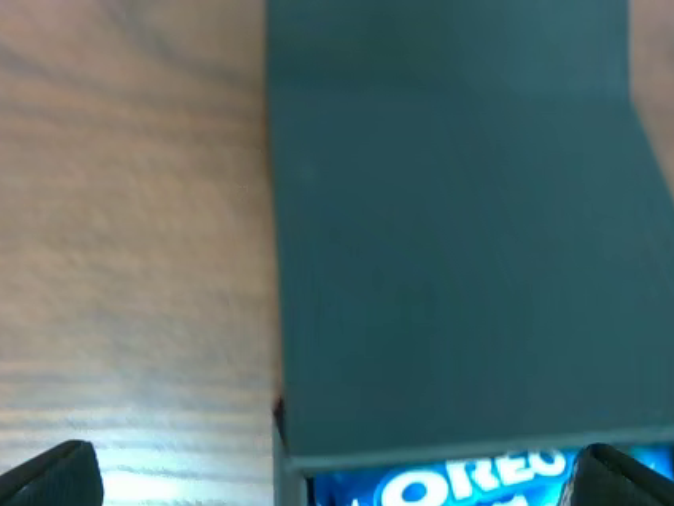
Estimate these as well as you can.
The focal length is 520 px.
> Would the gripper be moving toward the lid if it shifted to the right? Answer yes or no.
Yes.
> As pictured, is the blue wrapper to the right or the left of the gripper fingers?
Right.
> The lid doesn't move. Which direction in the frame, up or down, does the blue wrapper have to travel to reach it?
Up.
